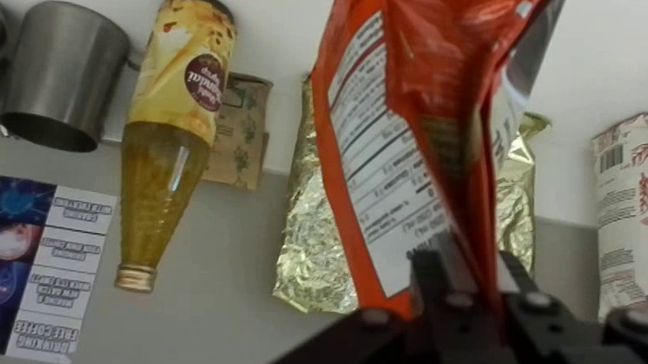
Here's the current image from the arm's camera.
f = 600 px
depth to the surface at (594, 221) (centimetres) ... 70.5
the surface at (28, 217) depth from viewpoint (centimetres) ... 65.3
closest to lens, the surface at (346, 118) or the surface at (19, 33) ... surface at (346, 118)
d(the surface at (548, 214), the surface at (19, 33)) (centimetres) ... 61.3
